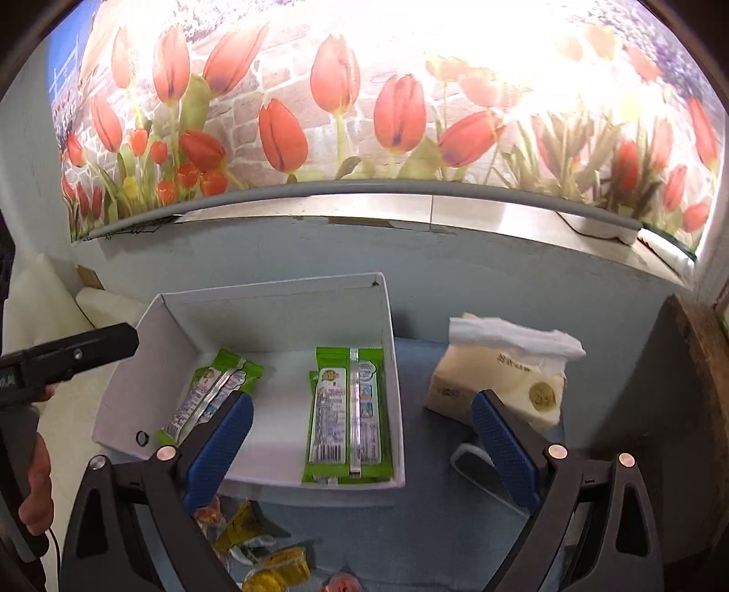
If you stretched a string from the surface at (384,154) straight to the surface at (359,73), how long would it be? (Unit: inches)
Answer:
4
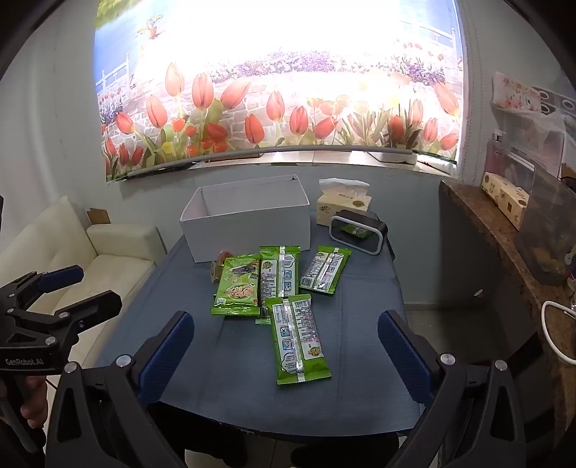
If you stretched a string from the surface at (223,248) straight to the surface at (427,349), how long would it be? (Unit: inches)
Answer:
19
